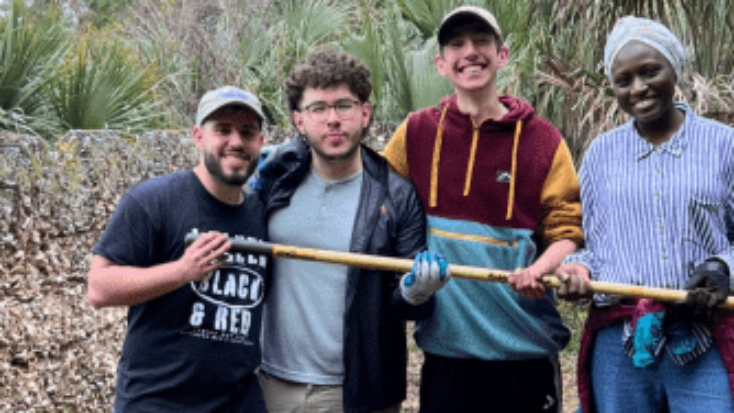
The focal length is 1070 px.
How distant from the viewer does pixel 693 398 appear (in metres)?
2.76

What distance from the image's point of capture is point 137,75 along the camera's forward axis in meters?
8.26

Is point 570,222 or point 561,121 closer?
point 570,222

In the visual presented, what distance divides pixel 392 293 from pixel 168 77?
24.7 ft

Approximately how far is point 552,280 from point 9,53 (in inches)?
226

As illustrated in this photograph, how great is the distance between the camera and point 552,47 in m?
9.06

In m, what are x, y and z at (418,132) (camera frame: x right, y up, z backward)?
(0.16, 0.23, -3.27)

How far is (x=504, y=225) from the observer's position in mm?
3132

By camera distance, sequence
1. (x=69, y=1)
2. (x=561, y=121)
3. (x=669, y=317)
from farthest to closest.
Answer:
(x=69, y=1), (x=561, y=121), (x=669, y=317)

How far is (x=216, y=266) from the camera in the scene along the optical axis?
108 inches

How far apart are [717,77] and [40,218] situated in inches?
263

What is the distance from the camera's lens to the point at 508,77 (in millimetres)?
9014

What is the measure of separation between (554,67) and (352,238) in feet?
19.7

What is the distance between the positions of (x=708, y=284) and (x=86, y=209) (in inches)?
173

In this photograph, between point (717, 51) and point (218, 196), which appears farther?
point (717, 51)

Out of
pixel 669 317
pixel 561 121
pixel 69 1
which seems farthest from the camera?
pixel 69 1

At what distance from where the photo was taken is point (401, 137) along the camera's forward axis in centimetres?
330

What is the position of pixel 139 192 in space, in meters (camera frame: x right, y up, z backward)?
(-0.61, 0.04, -2.89)

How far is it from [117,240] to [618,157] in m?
1.37

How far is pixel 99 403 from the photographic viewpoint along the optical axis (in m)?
6.50

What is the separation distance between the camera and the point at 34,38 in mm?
7710

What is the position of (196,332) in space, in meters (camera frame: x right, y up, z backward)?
(-0.45, -0.33, -2.86)

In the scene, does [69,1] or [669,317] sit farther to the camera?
[69,1]
